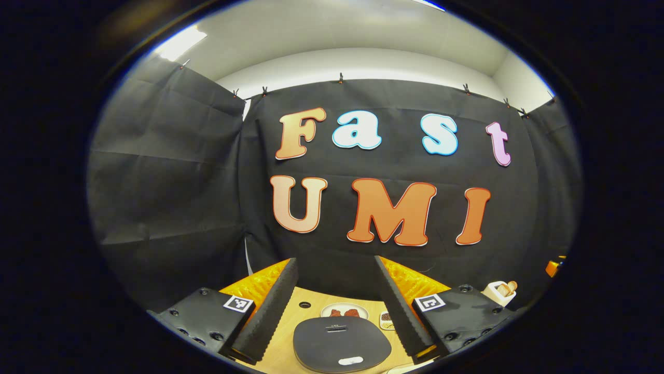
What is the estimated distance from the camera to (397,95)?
2.108ft

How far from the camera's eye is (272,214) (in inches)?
34.25

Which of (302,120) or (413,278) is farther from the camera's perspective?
(302,120)

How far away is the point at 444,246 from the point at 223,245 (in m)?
1.101

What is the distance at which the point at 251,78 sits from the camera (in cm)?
93.6

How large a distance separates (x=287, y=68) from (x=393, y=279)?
4.455 feet

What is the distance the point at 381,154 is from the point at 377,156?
0.77 inches

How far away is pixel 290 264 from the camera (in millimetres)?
130

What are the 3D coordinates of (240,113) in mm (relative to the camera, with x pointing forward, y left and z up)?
(901, 641, 599)

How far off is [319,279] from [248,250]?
513 mm

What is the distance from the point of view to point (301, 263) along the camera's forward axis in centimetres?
78.5

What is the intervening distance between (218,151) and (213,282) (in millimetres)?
855

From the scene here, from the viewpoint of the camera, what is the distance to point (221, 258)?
70.6cm

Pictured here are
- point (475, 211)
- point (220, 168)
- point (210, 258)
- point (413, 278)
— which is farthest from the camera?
point (220, 168)

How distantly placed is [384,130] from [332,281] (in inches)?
33.71

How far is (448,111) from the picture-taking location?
561mm

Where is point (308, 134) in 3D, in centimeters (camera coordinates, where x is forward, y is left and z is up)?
(78.1, 12.5, 31.3)

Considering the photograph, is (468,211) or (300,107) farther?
(300,107)

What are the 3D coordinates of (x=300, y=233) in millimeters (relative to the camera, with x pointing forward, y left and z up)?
(784, 165, -244)

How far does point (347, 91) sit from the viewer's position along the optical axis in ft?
2.386

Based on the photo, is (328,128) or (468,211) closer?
(468,211)

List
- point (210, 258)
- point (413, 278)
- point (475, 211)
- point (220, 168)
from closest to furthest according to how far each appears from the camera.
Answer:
point (413, 278) → point (475, 211) → point (210, 258) → point (220, 168)

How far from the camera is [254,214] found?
3.019ft
